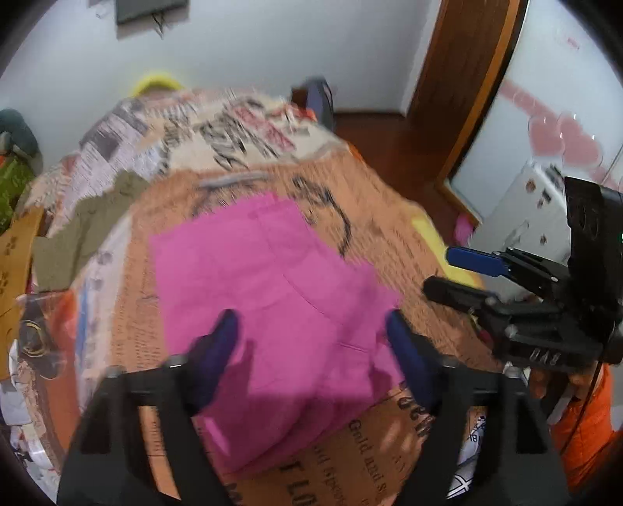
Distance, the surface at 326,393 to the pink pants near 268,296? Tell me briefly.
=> They're about 3.7 inches apart.
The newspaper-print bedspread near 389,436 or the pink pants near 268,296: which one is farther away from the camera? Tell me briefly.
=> Looks like the pink pants.
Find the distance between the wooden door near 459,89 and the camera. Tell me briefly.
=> Its depth is about 52.7 inches.
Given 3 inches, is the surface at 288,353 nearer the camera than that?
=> nope
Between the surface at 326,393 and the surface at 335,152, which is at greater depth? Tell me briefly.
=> The surface at 335,152, it's more distant.
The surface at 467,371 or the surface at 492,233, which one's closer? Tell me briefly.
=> Going with the surface at 467,371.
